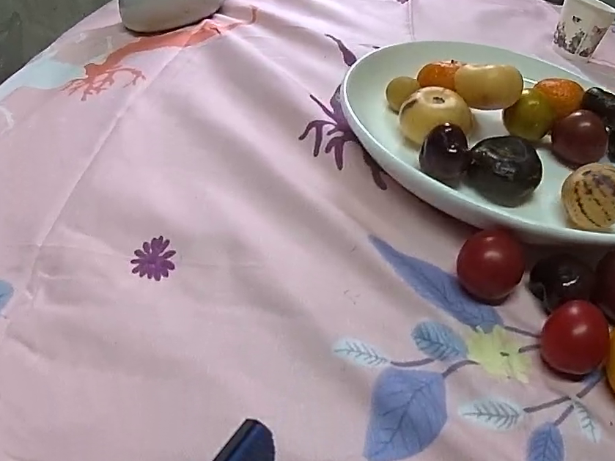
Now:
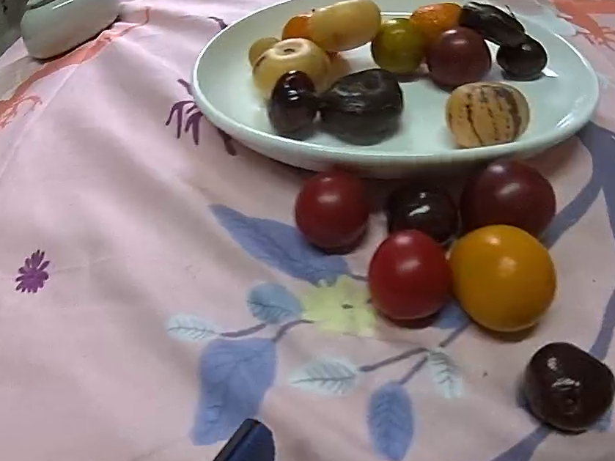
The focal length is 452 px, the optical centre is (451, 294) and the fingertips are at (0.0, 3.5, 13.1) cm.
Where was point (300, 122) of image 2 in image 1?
[454, 174]
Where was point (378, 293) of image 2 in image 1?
[550, 350]
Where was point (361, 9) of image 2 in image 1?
[507, 75]
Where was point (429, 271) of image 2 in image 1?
[596, 339]
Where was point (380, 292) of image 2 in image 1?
[552, 349]
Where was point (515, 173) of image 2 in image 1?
out of view
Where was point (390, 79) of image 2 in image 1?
[531, 149]
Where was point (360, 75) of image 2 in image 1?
[505, 140]
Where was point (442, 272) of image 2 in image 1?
[606, 342]
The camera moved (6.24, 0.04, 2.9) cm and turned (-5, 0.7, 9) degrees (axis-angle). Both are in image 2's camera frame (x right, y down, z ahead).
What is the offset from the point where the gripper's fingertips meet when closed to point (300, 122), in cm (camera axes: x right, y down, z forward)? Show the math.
Same point in image 1: (454, 174)
Lens distortion: too large to triangulate
Depth ~ 20.8 cm
Right of the camera ~ -7.6 cm
Down from the camera ~ -8.7 cm
Offset = (right, down, depth) - fingertips = (-7.6, -8.7, 20.8) - (0.0, 3.5, 13.1) = (-7.6, -12.2, 7.7) cm
Is that point where the fingertips would close? no
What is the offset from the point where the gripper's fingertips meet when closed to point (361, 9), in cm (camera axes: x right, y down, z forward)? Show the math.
Same point in image 1: (507, 75)
Lens distortion: too large to triangulate
Depth ~ 22.3 cm
Right of the camera ~ -5.3 cm
Down from the camera ~ -16.7 cm
Offset = (right, down, depth) - fingertips = (-5.3, -16.7, 22.3) - (0.0, 3.5, 13.1) = (-5.3, -20.2, 9.2) cm
Is that point where the fingertips would close? no
